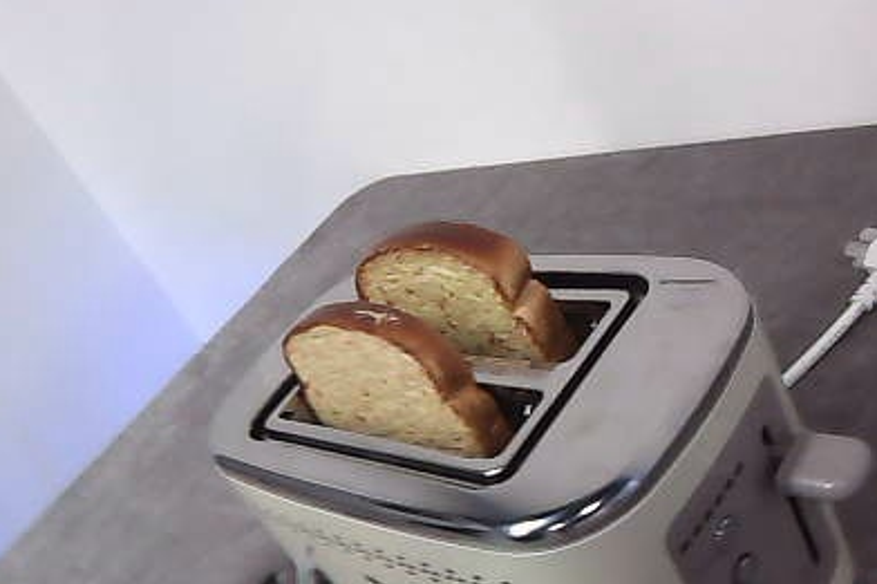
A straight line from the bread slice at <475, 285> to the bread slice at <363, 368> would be 6.1 centimeters long.
